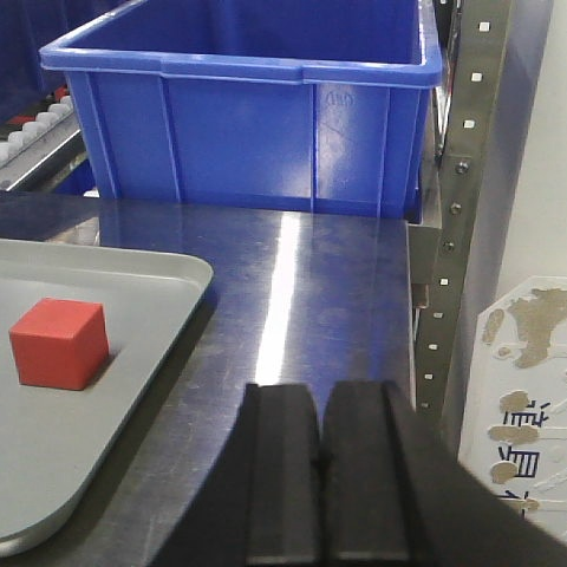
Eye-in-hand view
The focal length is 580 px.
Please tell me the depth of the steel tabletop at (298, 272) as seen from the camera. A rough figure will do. Its depth is about 43 cm.
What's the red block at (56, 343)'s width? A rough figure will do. Somewhere near 5 cm.
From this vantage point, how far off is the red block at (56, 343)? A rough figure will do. 29 cm.
